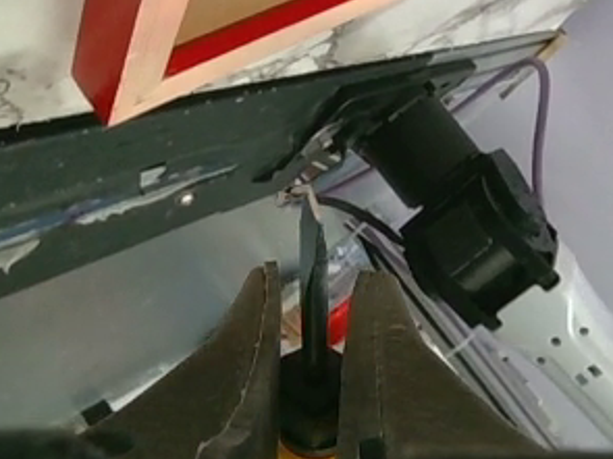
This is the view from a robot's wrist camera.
estimated depth of point (472, 125): 81.5 cm
distance from camera to point (17, 55): 22.0 cm
point (260, 395) depth from viewpoint: 9.5 cm
sensor-to-point (424, 52) distance: 51.0 cm
camera-to-point (264, 281) distance: 13.4 cm
nearer to lens (point (169, 44) / point (223, 73)): Point (169, 44)
true distance point (264, 281) to point (223, 73): 14.6 cm
